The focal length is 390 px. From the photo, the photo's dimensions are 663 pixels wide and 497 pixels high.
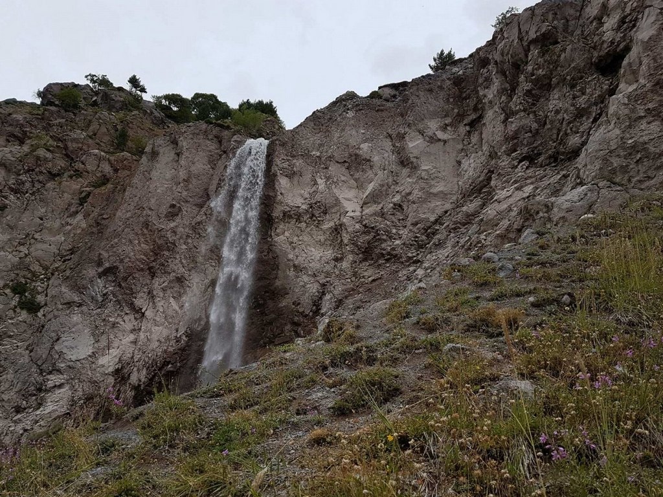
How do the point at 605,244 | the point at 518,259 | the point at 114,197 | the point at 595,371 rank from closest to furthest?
the point at 595,371 → the point at 605,244 → the point at 518,259 → the point at 114,197

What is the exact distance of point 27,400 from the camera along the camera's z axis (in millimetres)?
17328

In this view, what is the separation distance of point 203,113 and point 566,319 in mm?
43763

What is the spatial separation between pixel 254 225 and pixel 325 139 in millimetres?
6614

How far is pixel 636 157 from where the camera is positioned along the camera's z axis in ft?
34.1

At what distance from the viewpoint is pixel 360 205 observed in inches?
754

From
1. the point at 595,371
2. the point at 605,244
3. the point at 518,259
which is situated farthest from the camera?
the point at 518,259

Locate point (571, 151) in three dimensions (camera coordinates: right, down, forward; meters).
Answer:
(7.82, -3.16, 12.76)

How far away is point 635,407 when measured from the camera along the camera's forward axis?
2459 mm

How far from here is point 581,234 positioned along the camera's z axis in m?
8.68

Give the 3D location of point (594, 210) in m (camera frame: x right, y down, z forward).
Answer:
(6.63, -0.96, 9.88)

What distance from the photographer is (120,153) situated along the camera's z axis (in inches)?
1094

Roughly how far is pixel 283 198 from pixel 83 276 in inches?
458

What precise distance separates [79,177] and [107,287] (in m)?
9.54

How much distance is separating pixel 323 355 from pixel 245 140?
2118 cm

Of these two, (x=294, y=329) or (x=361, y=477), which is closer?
(x=361, y=477)

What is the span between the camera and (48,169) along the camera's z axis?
82.4 ft

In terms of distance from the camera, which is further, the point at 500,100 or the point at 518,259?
the point at 500,100

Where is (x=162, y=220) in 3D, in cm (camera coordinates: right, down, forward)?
(-963, -157, 2234)

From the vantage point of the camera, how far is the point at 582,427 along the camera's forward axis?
2.39 meters

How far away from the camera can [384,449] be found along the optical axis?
277 centimetres

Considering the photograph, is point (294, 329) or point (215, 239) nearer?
point (294, 329)

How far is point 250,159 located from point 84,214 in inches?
445
